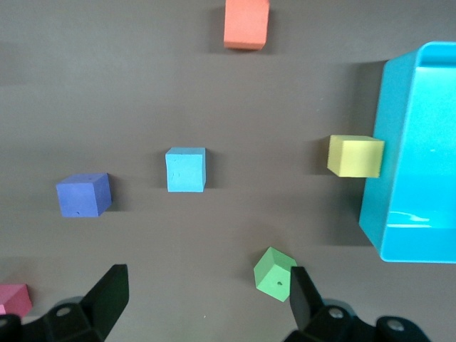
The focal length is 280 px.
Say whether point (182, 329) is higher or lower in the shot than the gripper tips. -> lower
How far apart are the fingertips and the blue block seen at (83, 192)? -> 36.8 centimeters
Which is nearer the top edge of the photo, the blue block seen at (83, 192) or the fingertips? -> the blue block seen at (83, 192)
